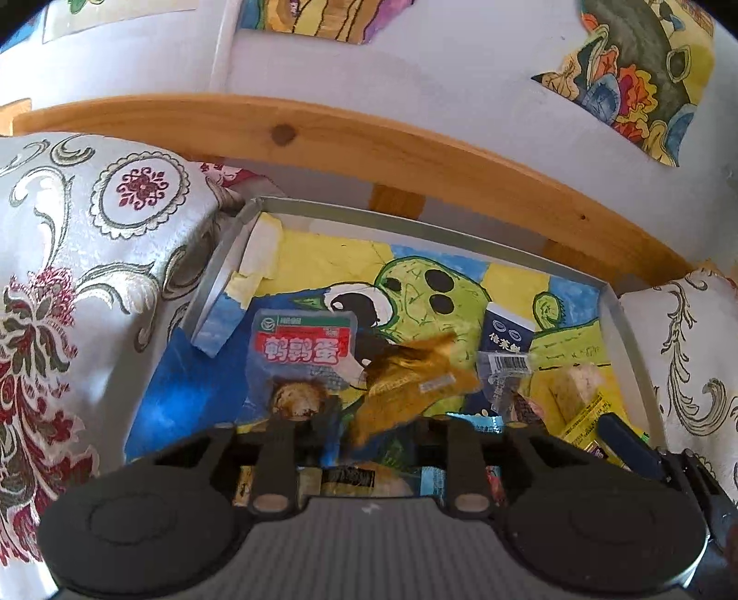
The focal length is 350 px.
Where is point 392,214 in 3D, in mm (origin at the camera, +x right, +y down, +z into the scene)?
(18, -93, 291)

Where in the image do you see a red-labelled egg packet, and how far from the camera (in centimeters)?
(302, 351), 20.5 centimeters

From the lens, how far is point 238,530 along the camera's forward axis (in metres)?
0.051

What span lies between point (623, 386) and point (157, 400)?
13.75 inches

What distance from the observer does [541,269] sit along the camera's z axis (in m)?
0.293

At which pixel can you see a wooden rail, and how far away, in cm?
(369, 138), 24.6 cm

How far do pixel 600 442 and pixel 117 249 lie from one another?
322 millimetres

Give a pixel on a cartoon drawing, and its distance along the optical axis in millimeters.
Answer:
[415, 295], 263 millimeters

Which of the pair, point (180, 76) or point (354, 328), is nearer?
point (354, 328)

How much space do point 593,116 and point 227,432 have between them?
16.44 inches

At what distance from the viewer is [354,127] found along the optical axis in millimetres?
239

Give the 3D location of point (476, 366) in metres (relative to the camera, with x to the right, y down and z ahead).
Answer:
(0.068, 0.030, 0.217)

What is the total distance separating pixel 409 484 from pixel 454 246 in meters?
0.201

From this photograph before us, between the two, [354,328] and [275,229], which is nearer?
[354,328]

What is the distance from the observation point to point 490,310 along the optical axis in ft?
0.861

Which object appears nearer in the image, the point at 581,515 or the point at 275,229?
the point at 581,515

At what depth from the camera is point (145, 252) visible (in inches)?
6.84

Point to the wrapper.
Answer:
(410, 383)

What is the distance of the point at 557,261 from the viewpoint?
0.312m

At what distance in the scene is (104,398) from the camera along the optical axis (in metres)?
0.146

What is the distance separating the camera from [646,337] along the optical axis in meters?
0.252

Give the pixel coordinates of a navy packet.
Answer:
(505, 334)
